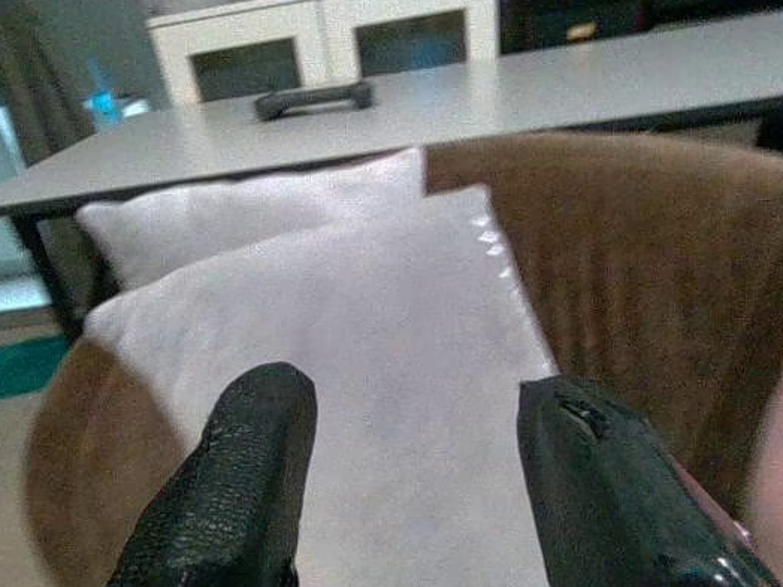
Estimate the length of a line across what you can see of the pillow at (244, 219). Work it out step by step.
Physical size ≈ 26.1 cm
Edges: (100, 248), (423, 184)
Apparent size = √((423 - 100)² + (248 - 184)²) = 329 px
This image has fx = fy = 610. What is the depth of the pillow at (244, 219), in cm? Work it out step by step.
Distance from the camera = focal length × physical size / apparent size = 610 × 26.1 / 329 = 48.4 cm
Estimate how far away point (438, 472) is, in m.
0.349
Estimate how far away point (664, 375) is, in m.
0.542
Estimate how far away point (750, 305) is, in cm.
50.6
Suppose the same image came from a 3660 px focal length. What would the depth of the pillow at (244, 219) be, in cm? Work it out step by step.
Distance from the camera = focal length × physical size / apparent size = 3660 × 26.1 / 329 = 290.4 cm
